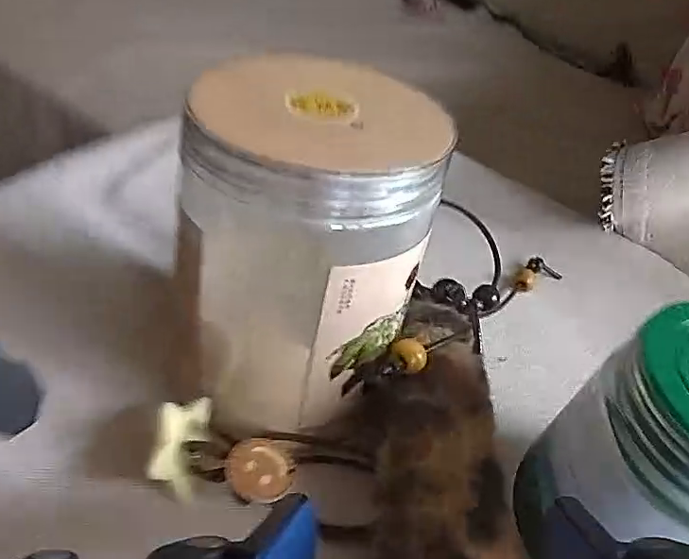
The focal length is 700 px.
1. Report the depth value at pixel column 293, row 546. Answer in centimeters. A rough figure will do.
11 centimeters
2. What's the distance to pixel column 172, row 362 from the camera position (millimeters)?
240 millimeters
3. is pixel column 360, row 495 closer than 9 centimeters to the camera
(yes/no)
no
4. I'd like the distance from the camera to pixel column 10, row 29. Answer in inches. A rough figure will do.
26 inches
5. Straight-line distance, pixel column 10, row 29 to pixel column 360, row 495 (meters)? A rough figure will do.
0.68 meters
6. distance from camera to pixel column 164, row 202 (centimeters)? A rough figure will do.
31 centimeters
